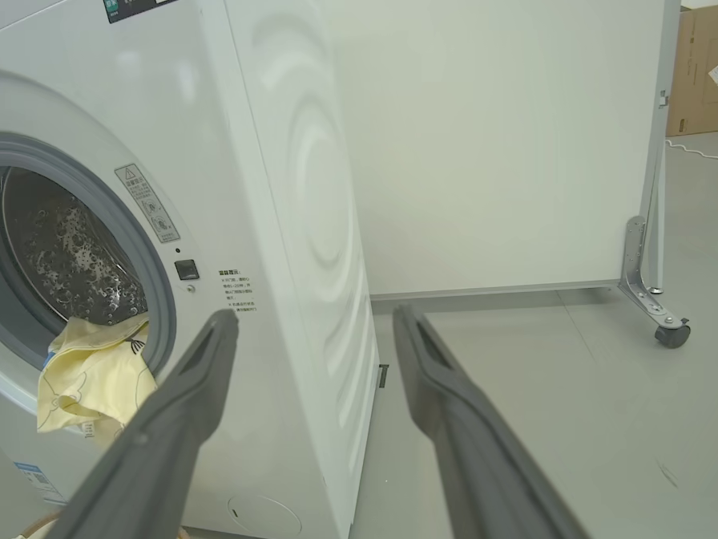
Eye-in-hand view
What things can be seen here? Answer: A washing machine, a yellow cloth, a white wheeled panel, a cardboard box, a white cord, a grey floor and two gripper fingers.
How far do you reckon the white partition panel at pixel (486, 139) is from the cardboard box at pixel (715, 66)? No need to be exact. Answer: 173 centimeters
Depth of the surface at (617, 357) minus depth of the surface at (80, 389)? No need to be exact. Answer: 45 centimeters
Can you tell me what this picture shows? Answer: A gripper's two grey fingers reach toward a white front-loading washing machine with yellow fabric hanging out of its open drum, beside a white panel on wheels.
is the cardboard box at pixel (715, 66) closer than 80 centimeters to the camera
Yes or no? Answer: no
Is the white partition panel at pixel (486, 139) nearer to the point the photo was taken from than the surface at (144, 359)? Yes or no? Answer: no
